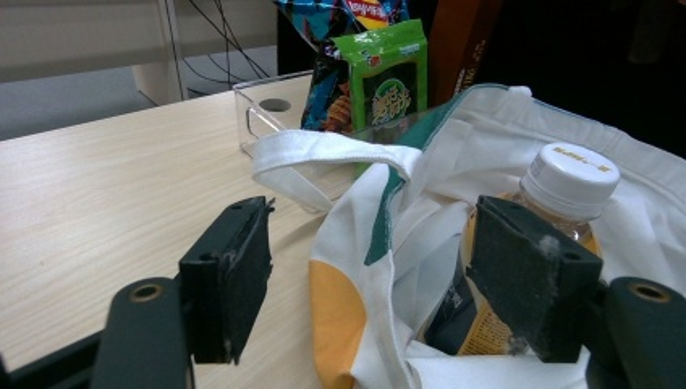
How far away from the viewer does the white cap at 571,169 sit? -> It's 13.3 cm away.
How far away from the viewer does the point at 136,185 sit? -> It's 35.6 cm away.
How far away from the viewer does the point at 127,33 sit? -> It's 137.0 cm away.
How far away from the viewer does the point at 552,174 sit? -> It's 13.6 cm away.
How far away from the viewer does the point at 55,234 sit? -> It's 29.5 cm away.
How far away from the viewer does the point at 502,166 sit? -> It's 32.4 cm away.
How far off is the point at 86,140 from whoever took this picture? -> Approximately 41.1 cm.
